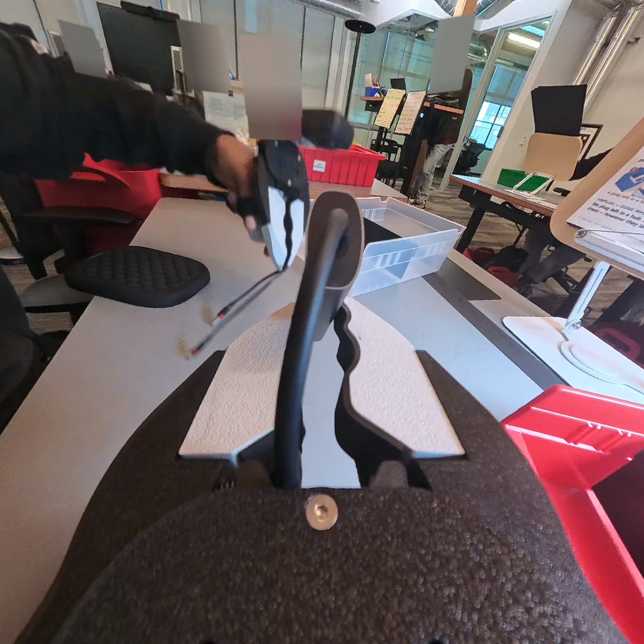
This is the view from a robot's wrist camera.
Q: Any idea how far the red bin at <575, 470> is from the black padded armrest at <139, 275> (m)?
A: Around 0.545 m.
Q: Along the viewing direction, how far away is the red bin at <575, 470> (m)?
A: Around 0.240 m.
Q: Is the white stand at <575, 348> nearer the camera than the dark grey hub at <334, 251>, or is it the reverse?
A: The dark grey hub.
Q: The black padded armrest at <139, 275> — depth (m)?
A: Around 0.387 m.
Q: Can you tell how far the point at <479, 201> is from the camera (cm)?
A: Around 200.7 cm.
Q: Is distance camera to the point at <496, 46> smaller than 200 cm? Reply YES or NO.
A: NO.
